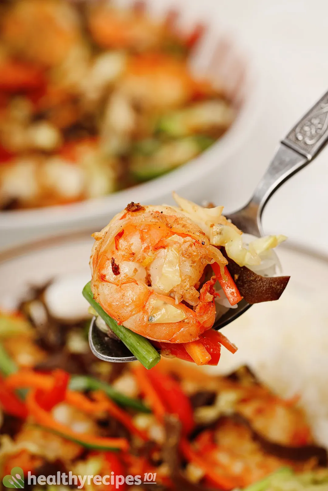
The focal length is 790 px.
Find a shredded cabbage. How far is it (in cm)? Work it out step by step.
Position in the image: (227, 232)
Opposite edges: (173, 196), (260, 253)
Apparent size = √((260 - 173)² + (253 - 196)²) = 104 px
Actual size ≈ 2.9 cm
Distance = focal length · actual size / apparent size = 790 · 2.9 / 104 = 22.0 cm
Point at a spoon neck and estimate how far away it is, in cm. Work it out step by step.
Position in the image: (274, 178)
Opposite edges: (251, 213), (295, 150)
Apparent size = √((295 - 251)² + (213 - 150)²) = 77 px
Actual size ≈ 2.4 cm
Distance = focal length · actual size / apparent size = 790 · 2.4 / 77 = 24.6 cm
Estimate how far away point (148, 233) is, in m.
0.208
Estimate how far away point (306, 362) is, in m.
0.291
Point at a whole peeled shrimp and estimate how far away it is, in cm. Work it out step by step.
Position in the image: (155, 274)
Opposite edges: (119, 213), (194, 339)
Apparent size = √((194 - 119)² + (339 - 213)²) = 147 px
Actual size ≈ 3.8 cm
Distance = focal length · actual size / apparent size = 790 · 3.8 / 147 = 20.4 cm
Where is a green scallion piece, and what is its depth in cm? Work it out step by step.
Position in the image: (126, 335)
Opposite edges: (82, 292), (156, 364)
Apparent size = √((156 - 82)² + (364 - 292)²) = 103 px
Actual size ≈ 2.8 cm
Distance = focal length · actual size / apparent size = 790 · 2.8 / 103 = 21.5 cm
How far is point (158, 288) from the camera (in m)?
0.205
